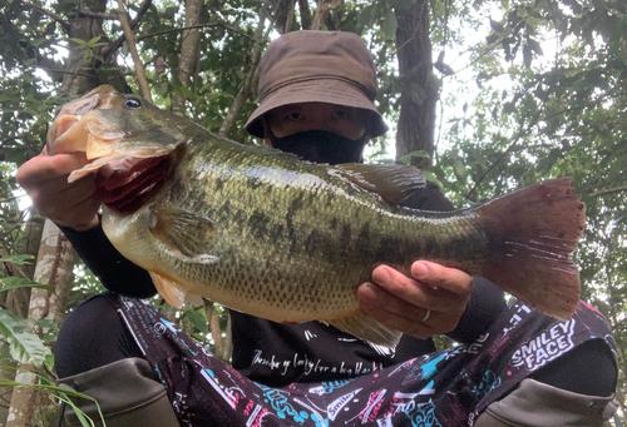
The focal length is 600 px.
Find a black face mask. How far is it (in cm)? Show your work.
Pixel: (321, 147)
Opposite edges: (270, 140), (363, 150)
Apparent size = sqrt((363 - 270)**2 + (150 - 140)**2) = 94 px
Physical size ~ 15.4 cm
Distance from the camera = focal length * physical size / apparent size = 600 * 15.4 / 94 = 98.3 cm
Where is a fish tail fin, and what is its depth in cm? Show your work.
Pixel: (537, 246)
Opposite edges: (531, 187), (544, 313)
Apparent size = sqrt((544 - 531)**2 + (313 - 187)**2) = 127 px
Physical size ~ 14.1 cm
Distance from the camera = focal length * physical size / apparent size = 600 * 14.1 / 127 = 66.6 cm
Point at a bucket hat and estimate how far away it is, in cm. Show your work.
Pixel: (317, 75)
Opposite edges: (260, 77), (375, 74)
Apparent size = sqrt((375 - 260)**2 + (77 - 74)**2) = 115 px
Physical size ~ 18.8 cm
Distance from the camera = focal length * physical size / apparent size = 600 * 18.8 / 115 = 98.1 cm
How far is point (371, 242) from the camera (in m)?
0.683
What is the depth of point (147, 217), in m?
0.698
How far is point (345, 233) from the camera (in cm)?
68.0
